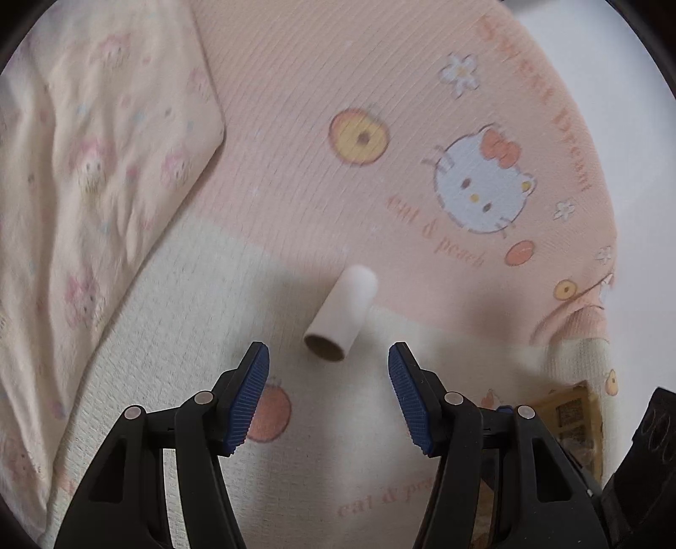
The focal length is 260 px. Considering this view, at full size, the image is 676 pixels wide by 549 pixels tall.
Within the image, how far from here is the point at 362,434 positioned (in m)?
0.23

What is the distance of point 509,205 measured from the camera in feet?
1.05

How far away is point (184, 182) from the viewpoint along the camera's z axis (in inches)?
7.88

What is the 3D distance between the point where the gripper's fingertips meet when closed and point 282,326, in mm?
121

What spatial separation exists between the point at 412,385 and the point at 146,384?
0.19 meters

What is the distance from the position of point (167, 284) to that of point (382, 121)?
0.27m

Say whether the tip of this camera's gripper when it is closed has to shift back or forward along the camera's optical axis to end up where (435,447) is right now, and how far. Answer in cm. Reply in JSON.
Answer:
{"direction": "back", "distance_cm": 7.1}

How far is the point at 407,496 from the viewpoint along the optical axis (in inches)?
8.11

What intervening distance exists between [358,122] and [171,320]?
0.27m

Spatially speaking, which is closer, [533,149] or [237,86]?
[237,86]

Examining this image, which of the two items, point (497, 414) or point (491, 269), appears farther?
point (491, 269)

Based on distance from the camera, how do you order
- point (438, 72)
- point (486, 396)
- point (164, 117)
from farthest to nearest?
1. point (486, 396)
2. point (438, 72)
3. point (164, 117)

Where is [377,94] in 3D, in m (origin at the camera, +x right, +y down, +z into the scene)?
(0.046, -0.197, 0.221)

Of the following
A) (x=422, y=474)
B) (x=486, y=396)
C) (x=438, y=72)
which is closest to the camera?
(x=438, y=72)

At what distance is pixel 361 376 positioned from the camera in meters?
0.26

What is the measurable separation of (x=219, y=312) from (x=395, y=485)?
0.835 feet

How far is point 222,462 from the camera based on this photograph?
151 mm

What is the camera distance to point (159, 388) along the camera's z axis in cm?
15.3

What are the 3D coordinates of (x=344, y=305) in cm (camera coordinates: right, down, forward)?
(1.0, 2.3, 24.3)

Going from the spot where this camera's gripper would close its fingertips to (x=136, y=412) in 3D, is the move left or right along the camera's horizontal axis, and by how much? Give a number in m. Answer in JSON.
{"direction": "left", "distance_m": 0.066}

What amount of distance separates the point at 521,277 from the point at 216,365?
1.697 feet

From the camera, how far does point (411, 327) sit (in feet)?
1.10

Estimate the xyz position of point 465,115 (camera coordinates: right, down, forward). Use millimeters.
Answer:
(157, -197, 234)

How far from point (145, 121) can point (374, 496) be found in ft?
1.33

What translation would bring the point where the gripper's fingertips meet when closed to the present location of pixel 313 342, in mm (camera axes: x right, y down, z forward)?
(-20, 25, 114)

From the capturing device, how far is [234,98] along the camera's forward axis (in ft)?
0.70
